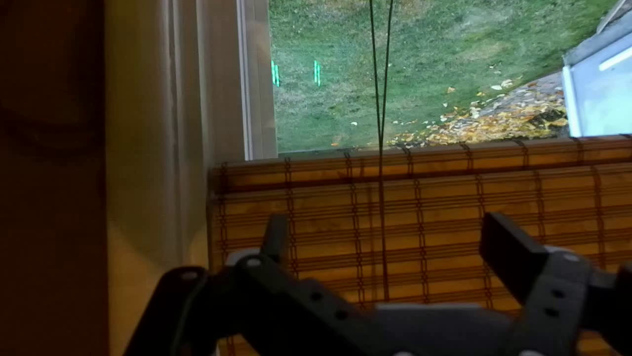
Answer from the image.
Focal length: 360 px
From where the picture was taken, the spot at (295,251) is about 10.6 inches away.
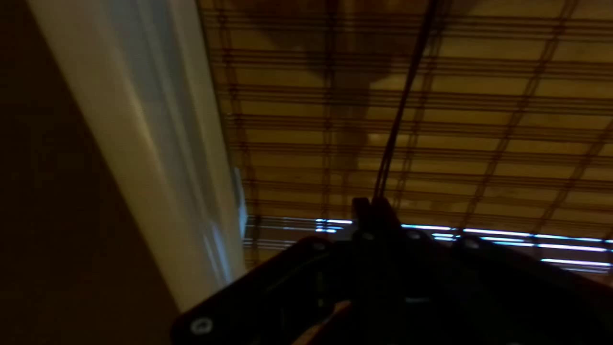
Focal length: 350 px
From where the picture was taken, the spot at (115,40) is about 5.6 inches away.
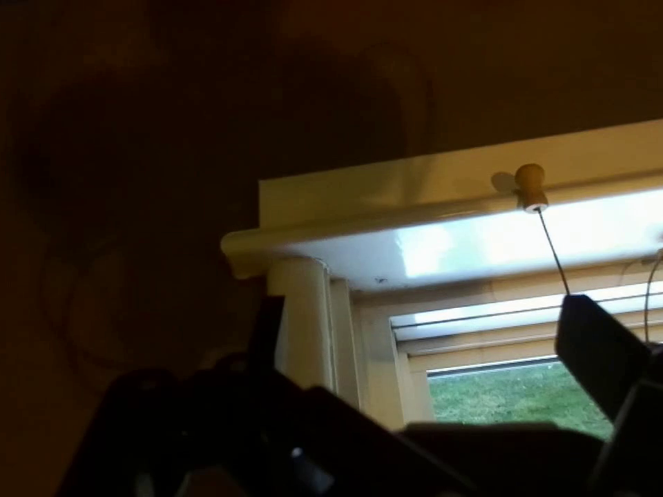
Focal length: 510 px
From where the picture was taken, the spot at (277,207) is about 15.5 inches away.
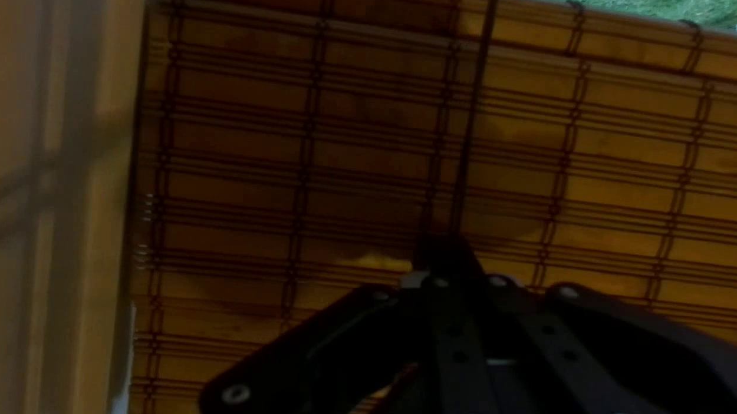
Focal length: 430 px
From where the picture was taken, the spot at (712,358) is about 3.7 inches away.
